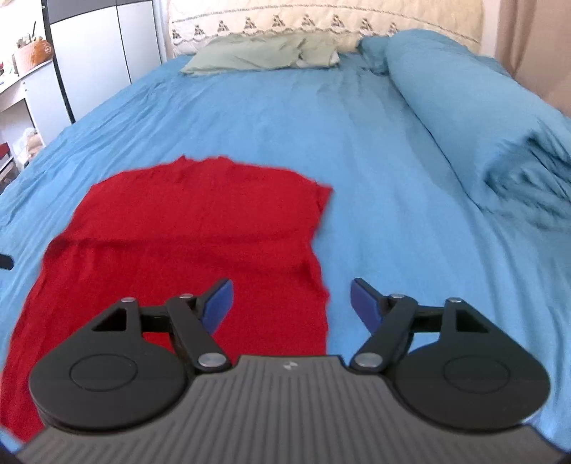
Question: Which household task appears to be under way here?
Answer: Folding a red garment

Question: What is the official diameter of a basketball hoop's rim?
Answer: 18 inches (about 46 cm)

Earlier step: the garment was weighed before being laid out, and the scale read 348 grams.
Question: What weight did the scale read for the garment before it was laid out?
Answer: The scale read 348 grams.

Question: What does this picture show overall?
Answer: A two-jawed gripper is held over a bed with blue bedding, where a red piece of clothing is spread out in front of a pale green pillow and a cream headboard.

Question: Between the spot at pixel (220, 264) and the green pillow at pixel (264, 53), which is further from where the shot was taken?
Answer: the green pillow at pixel (264, 53)

